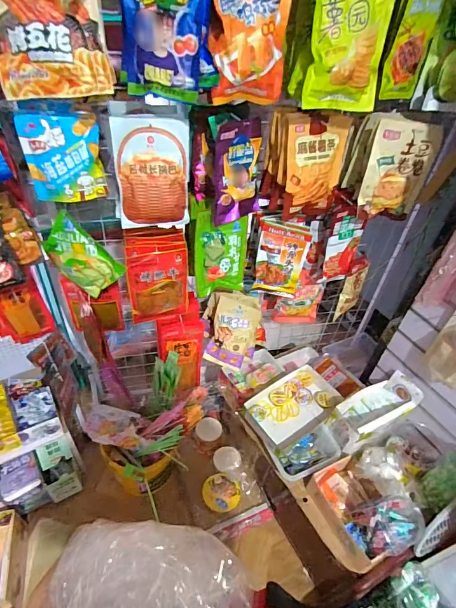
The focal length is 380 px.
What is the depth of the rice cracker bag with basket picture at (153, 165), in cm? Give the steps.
Endpoints: (147, 114), (147, 227)
Physical size ≈ 25.1 cm
Size in the image = 227 - 114 = 113 px
Distance = focal length × physical size / size in the image = 380 × 25.1 / 113 = 84.4 cm
